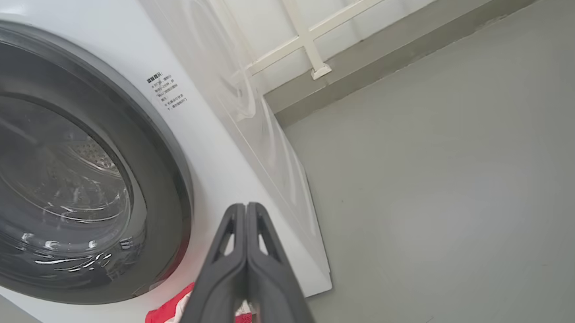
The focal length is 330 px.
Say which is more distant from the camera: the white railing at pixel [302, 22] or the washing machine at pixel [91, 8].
the white railing

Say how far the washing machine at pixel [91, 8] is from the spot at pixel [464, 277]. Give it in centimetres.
66.2 centimetres

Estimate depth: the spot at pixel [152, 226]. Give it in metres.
0.459 metres

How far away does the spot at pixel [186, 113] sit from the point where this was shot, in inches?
16.1 inches

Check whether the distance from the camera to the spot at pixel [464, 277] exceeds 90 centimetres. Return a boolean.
false

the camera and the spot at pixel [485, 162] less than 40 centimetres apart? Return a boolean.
false

